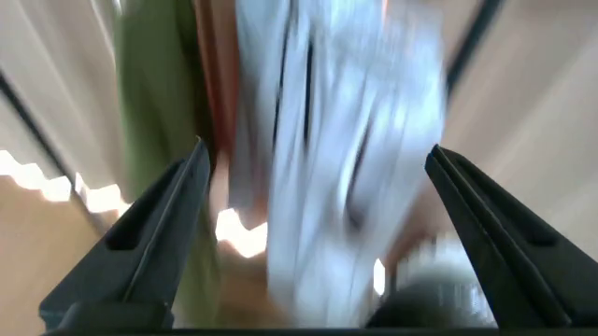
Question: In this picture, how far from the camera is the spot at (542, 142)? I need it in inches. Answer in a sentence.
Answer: From the look of it, the spot at (542, 142) is 24.4 inches from the camera.

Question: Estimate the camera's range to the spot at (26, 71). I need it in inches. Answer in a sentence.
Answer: The spot at (26, 71) is at a depth of 27.3 inches.

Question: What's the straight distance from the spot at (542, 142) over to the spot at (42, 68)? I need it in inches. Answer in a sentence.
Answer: distance from the spot at (542, 142) to the spot at (42, 68) is roughly 43.5 inches

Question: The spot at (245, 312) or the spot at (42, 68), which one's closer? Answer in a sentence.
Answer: The nearer to the camera, of the spot at (42, 68) and the spot at (245, 312), is the spot at (42, 68).

